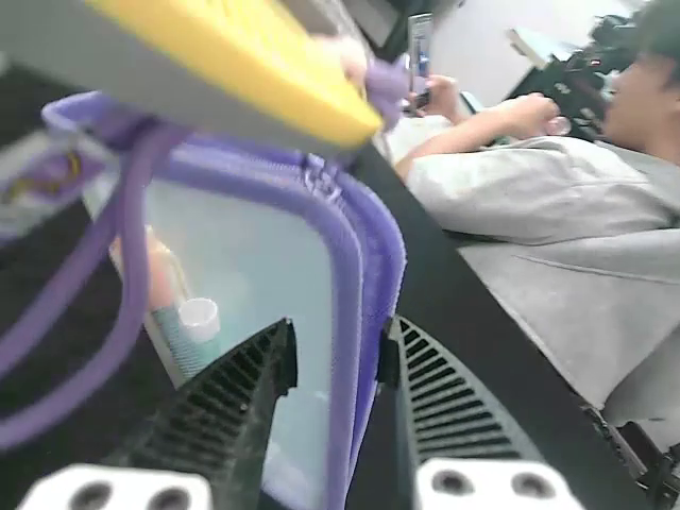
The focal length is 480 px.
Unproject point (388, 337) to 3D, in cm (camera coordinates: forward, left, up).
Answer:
(12.5, -1.4, -2.3)

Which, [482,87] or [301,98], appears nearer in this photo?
[301,98]

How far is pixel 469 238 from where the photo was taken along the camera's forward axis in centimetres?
72.1

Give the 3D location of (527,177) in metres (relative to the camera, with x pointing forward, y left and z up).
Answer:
(0.642, -0.257, 0.095)

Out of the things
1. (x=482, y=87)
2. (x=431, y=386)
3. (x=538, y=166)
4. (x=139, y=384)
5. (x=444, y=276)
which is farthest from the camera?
(x=482, y=87)

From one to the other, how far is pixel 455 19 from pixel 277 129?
2.800 m

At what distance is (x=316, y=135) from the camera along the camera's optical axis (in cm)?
9.0

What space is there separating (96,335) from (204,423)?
0.256 metres

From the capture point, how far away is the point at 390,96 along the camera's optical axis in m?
0.107

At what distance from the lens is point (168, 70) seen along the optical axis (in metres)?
0.066

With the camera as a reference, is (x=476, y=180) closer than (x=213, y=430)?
No

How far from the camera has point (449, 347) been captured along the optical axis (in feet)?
1.496

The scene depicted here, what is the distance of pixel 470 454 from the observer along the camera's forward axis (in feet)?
0.273

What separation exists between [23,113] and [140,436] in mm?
407

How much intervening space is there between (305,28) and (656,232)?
24.56 inches

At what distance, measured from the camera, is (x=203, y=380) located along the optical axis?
0.104 meters

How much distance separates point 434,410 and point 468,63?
271.5 cm

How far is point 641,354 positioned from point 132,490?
697 mm

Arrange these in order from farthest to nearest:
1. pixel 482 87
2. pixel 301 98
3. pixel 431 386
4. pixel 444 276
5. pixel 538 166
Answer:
pixel 482 87, pixel 538 166, pixel 444 276, pixel 431 386, pixel 301 98

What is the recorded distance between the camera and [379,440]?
362mm

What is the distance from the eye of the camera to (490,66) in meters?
2.431

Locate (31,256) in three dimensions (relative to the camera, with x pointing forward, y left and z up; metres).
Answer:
(0.327, 0.204, -0.005)

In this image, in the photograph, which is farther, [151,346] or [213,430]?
[151,346]
